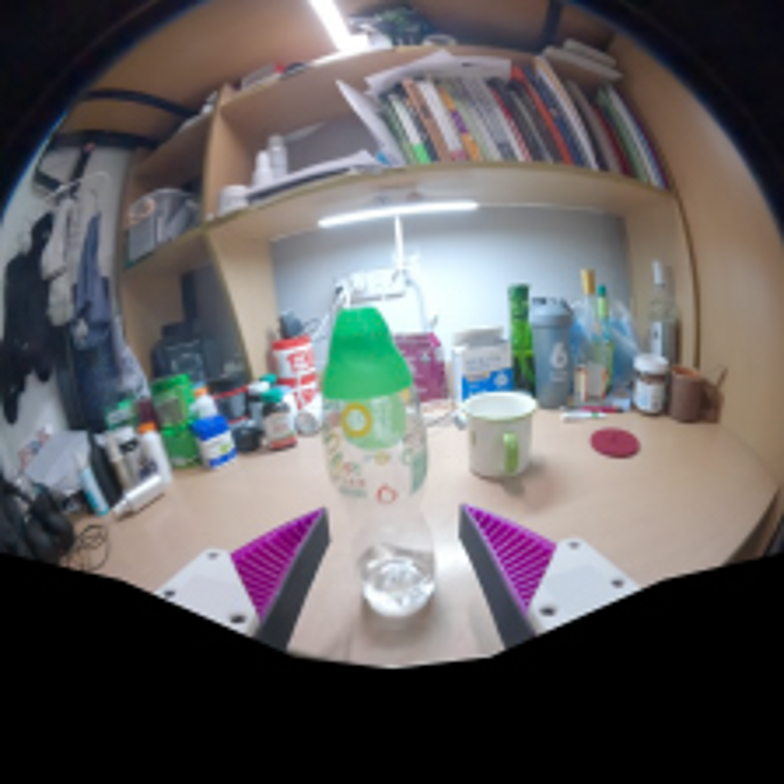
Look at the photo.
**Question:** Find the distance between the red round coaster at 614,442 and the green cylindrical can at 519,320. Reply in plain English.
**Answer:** roughly 33.1 centimetres

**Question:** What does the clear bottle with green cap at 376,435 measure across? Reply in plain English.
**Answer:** That'd be about 5.6 centimetres.

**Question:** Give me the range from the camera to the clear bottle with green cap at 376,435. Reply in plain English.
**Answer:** 16.0 centimetres, roughly.

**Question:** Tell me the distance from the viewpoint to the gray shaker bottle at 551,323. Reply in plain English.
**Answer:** The depth is 50.4 centimetres.

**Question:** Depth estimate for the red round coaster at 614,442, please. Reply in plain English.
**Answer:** Its depth is about 38.3 centimetres.

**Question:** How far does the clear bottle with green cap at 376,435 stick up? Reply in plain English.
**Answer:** It stands 22.0 centimetres high.

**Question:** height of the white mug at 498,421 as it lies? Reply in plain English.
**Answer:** Its top is 8.8 centimetres up.

